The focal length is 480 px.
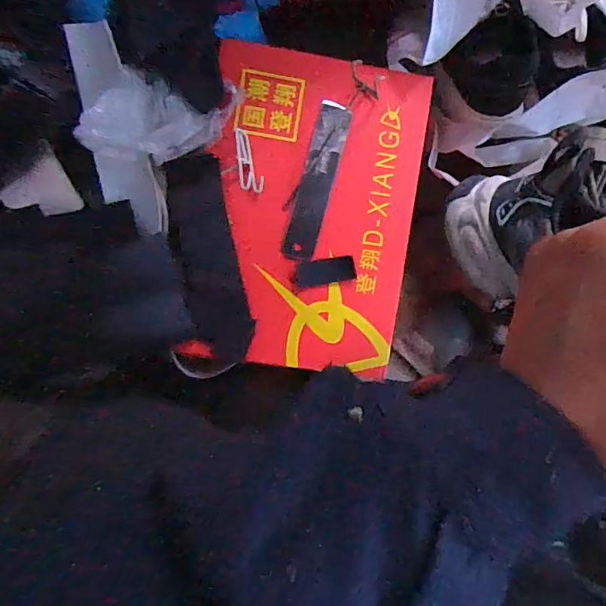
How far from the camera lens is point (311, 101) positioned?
46.6 centimetres

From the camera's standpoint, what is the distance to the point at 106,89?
407 millimetres

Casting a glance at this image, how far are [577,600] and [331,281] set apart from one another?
0.354 m

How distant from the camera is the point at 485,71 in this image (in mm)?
512

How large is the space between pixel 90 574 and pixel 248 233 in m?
0.311

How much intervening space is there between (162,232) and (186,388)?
0.155m

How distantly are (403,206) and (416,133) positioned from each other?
75mm

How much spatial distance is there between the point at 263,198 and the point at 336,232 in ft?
0.264

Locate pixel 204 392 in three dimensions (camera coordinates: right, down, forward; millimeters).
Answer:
(-100, 90, 507)

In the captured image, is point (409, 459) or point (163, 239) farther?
point (409, 459)

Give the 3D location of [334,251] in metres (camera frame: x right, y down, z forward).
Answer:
(0.032, -0.054, 0.480)

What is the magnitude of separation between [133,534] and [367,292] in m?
0.303

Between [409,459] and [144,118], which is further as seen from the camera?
[409,459]

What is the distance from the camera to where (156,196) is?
0.450 metres

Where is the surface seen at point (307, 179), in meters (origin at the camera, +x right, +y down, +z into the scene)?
(0.005, -0.124, 0.472)

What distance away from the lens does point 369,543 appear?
0.484m

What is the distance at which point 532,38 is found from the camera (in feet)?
1.613

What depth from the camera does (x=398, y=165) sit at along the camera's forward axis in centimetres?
47.6

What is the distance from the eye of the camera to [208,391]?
0.510m

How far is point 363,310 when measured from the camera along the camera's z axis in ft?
1.601

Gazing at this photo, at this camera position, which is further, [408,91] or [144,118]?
[408,91]
